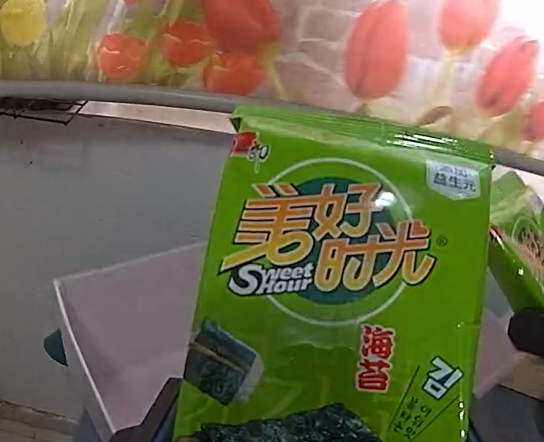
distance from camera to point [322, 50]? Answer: 38.7 cm
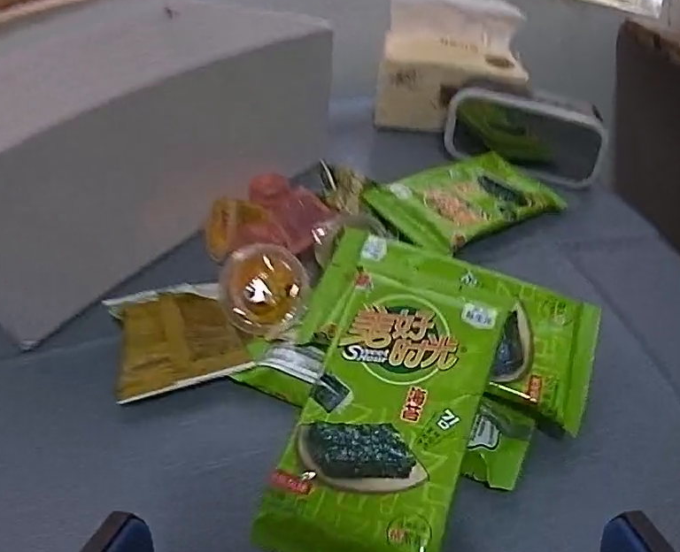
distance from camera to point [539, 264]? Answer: 36.2 cm
